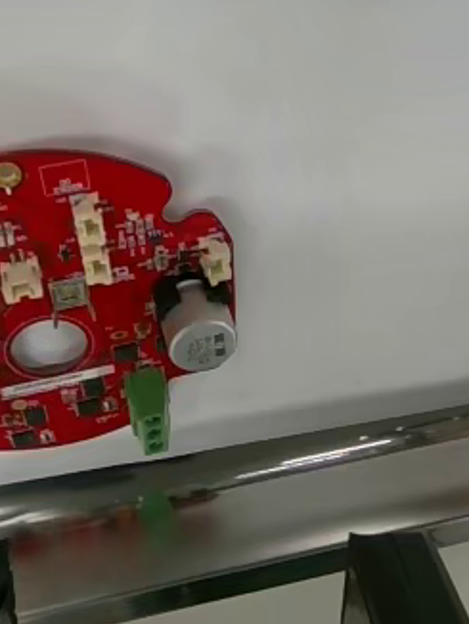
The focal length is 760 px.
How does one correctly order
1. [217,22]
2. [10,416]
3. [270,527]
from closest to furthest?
[217,22] → [10,416] → [270,527]

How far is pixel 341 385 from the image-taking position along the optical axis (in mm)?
220

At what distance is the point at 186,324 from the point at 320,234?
46mm

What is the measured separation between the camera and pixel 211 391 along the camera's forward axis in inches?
8.24

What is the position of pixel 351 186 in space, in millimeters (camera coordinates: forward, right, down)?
(185, 29, -31)

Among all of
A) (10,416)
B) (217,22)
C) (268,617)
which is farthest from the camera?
(268,617)

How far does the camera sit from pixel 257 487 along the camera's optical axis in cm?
22.0

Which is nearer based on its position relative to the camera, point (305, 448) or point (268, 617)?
point (305, 448)

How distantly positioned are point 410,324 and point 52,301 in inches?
3.96

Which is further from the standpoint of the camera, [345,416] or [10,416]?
[345,416]

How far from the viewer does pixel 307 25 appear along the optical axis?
6.29 inches

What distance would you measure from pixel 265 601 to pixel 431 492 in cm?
7.9

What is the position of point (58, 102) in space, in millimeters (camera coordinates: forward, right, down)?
(155, -38, -45)

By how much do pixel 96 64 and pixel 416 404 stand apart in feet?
0.457

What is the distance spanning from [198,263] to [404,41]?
2.73 inches

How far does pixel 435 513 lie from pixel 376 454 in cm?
2.2

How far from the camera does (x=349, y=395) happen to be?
0.223 m

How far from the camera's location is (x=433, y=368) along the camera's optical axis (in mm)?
225

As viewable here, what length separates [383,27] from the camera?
0.540 feet

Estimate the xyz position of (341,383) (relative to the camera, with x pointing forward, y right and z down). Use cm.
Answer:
(22.0, 3.0, 2.0)

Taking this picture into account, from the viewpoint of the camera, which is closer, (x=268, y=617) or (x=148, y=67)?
(x=148, y=67)

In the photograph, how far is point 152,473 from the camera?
0.217 metres

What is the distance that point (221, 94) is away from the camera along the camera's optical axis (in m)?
0.163
